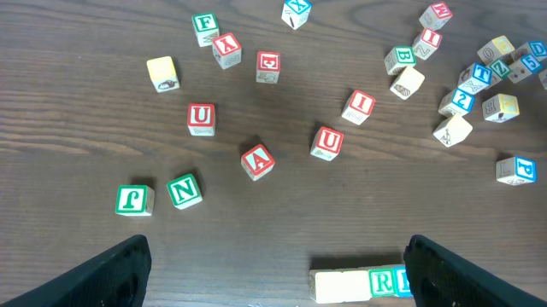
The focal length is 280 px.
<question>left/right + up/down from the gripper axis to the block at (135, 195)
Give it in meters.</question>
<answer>Left by 0.150 meters, down by 0.099 meters.</answer>
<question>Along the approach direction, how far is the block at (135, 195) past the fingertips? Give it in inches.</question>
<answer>6.9 inches.</answer>
